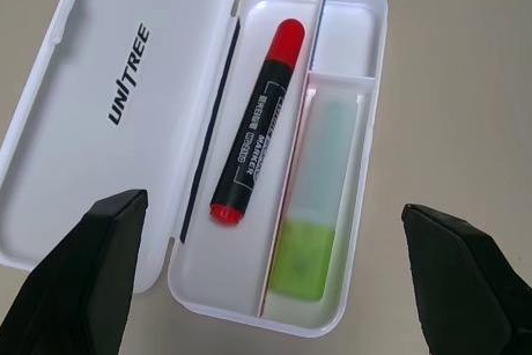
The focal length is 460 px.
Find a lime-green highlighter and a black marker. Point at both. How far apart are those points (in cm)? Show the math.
Lime-green highlighter: pixel (305, 239), depth ≈ 21.7 cm
Black marker: pixel (238, 177), depth ≈ 23.1 cm
Difference across the image ≈ 4.4 cm
Depth difference = 23.1 - 21.7 = 1.4 cm
Total distance = sqrt(difference across the image^2 + depth difference^2) = sqrt(4.4^2 + 1.4^2) = 4.6 cm
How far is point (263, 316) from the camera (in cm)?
21.9
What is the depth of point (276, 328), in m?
0.21
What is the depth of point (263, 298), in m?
0.22
